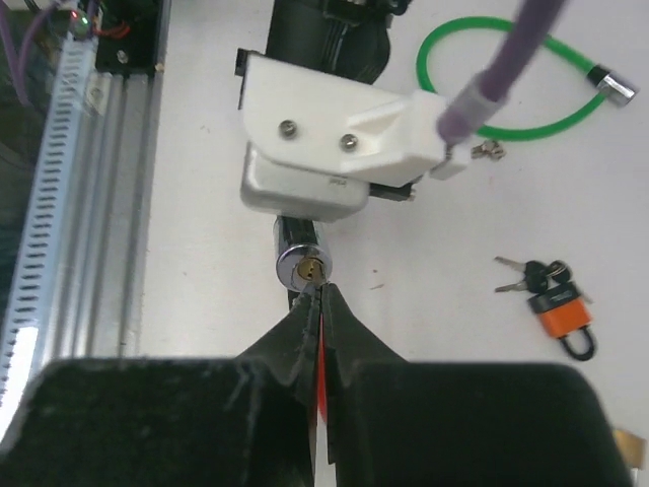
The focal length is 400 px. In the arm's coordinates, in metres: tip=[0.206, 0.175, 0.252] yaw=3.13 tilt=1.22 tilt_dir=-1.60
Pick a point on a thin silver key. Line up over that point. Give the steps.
Thin silver key: pixel (318, 275)
Spot straight below the gripper: (311, 349)
Gap right in the image ≈ -0.001 m
Gap up in the image ≈ 0.012 m
Image right, in the arm's axes = (cos(yaw), sin(yaw)) = (cos(3.13), sin(3.13)) = (-1.000, 0.012)
Image up, in the arm's axes = (-sin(yaw), cos(yaw)) = (-0.012, -1.000)
Move = gap right × image right + gap up × image up = -0.001 × (-1.000, 0.012) + 0.012 × (-0.012, -1.000) = (0.001, -0.012) m
Target = tip + move = (0.206, 0.175) + (0.001, -0.012) = (0.207, 0.163) m
Distance to move = √(0.001² + (-0.012)²) = 0.012 m
Already lined up (within 0.02 m)? 0.012 < 0.02, so yes
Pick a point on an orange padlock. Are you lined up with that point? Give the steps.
Orange padlock: pixel (560, 309)
Spot straight below the gripper: (311, 349)
Gap right in the image ≈ 0.235 m
Gap up in the image ≈ 0.036 m
Image right, in the arm's axes = (cos(yaw), sin(yaw)) = (cos(3.13), sin(3.13)) = (-1.000, 0.012)
Image up, in the arm's axes = (-sin(yaw), cos(yaw)) = (-0.012, -1.000)
Move = gap right × image right + gap up × image up = 0.235 × (-1.000, 0.012) + 0.036 × (-0.012, -1.000) = (-0.235, -0.033) m
Target = tip + move = (0.206, 0.175) + (-0.235, -0.033) = (-0.029, 0.142) m
Distance to move = √((-0.235)² + (-0.033)²) = 0.237 m
Lined up (within 0.02 m)? 0.237 ≥ 0.02, so no
